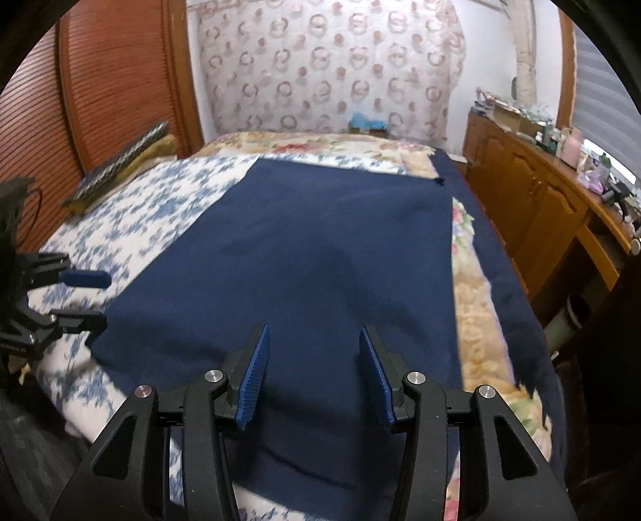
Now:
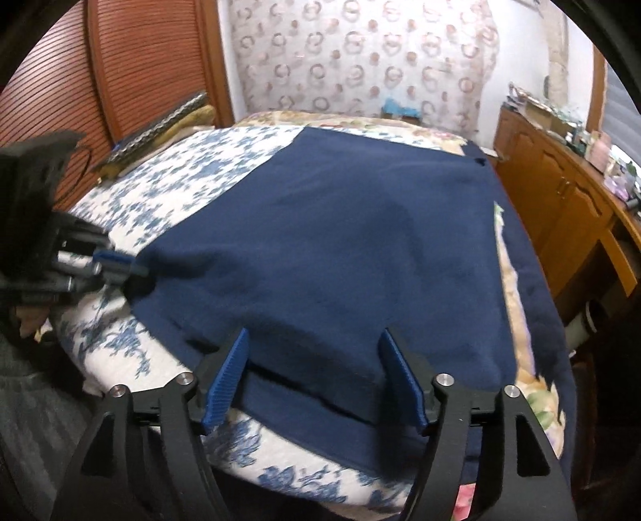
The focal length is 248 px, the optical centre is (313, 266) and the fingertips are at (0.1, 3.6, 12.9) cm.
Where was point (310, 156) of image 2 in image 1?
[261, 192]
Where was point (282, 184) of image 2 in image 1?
[233, 226]
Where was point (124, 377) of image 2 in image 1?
[97, 425]
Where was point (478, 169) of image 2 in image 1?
[435, 191]
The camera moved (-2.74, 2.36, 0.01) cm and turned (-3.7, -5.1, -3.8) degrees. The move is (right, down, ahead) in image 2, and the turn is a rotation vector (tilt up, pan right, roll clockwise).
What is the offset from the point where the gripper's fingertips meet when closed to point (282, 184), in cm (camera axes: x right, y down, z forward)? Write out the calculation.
Match in image 1: (233, 226)
Lens distortion: too large to triangulate
Estimated depth ≈ 22.8 cm
Right of the camera ≈ -3.0 cm
Down from the camera ≈ -7.9 cm
Offset = (right, down, depth) - fingertips = (-3.0, -7.9, 22.8) - (0.1, 3.6, 12.9) = (-3.1, -11.5, 9.9) cm
Is that point where the fingertips would close? no
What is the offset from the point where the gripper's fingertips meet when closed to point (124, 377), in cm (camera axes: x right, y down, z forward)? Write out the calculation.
Match in image 1: (97, 425)
Lens distortion: too large to triangulate
Estimated depth ≈ 11.4 cm
Right of the camera ≈ -12.3 cm
Down from the camera ≈ 7.3 cm
Offset = (right, down, depth) - fingertips = (-12.3, 7.3, 11.4) - (0.1, 3.6, 12.9) = (-12.4, 3.7, -1.5) cm
Is that point where the fingertips would close? no
